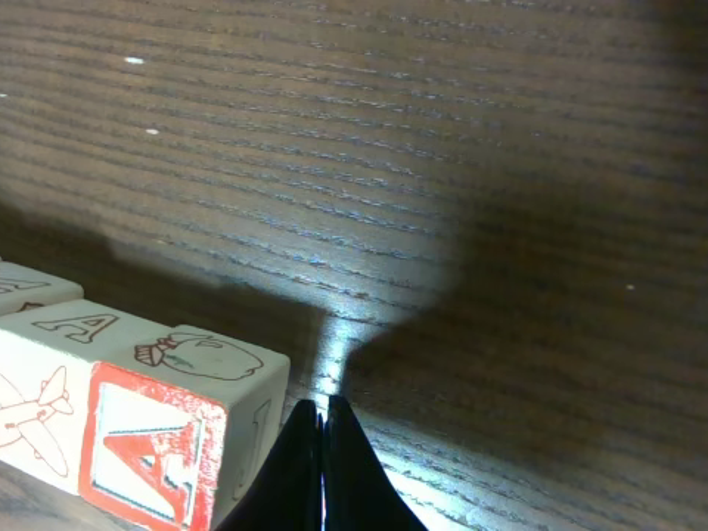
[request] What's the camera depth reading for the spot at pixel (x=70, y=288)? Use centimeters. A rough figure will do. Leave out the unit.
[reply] 12
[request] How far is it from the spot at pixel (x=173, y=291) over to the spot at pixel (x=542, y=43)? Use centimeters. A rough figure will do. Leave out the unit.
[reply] 9
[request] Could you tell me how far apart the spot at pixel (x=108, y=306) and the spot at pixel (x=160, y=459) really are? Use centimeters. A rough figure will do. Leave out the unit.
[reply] 5
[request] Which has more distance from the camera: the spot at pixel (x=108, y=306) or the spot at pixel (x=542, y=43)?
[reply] spot at pixel (x=108, y=306)
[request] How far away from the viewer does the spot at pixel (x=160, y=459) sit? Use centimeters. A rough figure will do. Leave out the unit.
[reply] 8
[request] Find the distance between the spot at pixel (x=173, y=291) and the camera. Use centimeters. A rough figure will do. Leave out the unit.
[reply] 11
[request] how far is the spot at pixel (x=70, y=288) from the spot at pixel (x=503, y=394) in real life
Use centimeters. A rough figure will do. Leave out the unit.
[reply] 11
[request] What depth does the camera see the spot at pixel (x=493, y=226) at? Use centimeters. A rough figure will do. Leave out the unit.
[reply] 9
